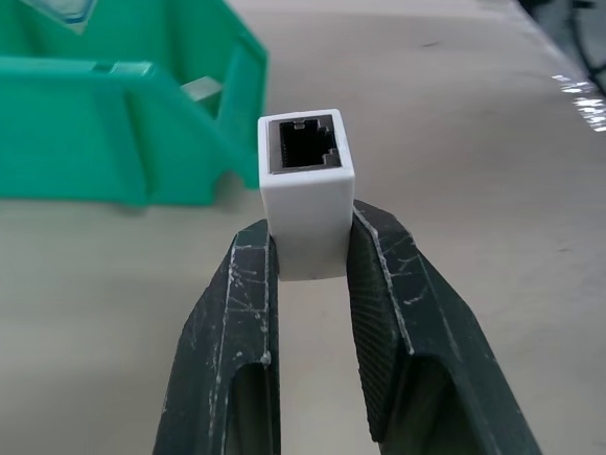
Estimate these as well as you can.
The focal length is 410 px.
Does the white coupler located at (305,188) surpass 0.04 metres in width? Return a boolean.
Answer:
False
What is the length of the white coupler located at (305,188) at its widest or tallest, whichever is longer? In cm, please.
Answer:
3.8 centimetres
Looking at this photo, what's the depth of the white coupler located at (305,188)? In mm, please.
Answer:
75 millimetres
